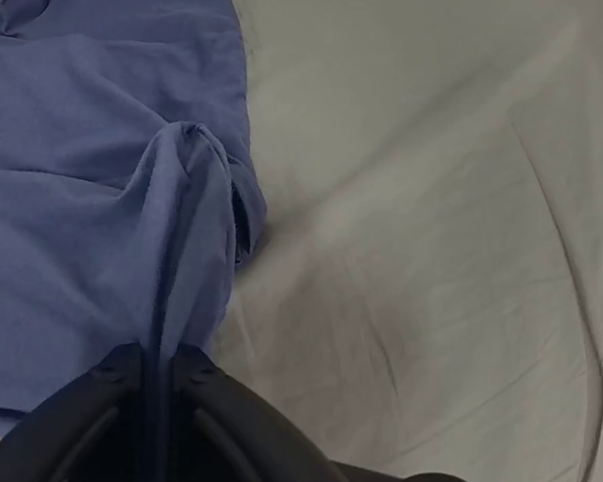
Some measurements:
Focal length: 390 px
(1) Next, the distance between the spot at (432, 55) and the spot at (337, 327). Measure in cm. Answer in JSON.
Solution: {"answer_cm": 19.8}
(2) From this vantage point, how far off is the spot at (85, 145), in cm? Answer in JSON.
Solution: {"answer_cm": 16.7}
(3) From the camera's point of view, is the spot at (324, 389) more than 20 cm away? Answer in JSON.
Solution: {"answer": false}
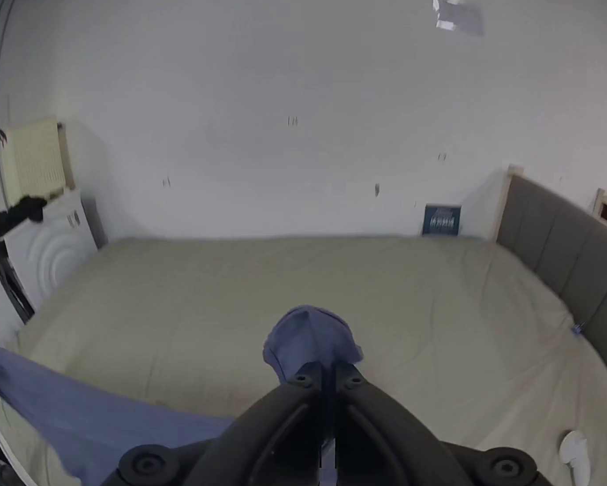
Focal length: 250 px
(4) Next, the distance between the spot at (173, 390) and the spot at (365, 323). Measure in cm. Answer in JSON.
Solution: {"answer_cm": 47.9}
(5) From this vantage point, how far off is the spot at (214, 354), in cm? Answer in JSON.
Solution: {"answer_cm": 52.6}
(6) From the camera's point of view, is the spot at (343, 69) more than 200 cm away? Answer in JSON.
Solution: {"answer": false}
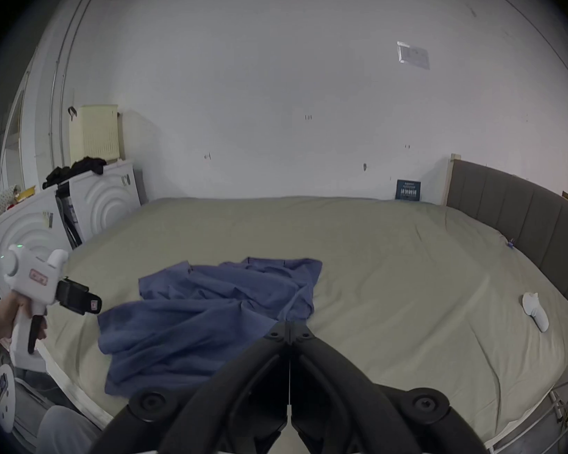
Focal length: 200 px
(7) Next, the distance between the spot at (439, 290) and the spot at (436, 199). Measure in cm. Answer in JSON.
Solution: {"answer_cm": 103.5}
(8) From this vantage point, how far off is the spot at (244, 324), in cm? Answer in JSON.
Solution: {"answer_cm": 30.1}
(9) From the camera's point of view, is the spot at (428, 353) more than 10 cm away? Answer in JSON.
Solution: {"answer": true}
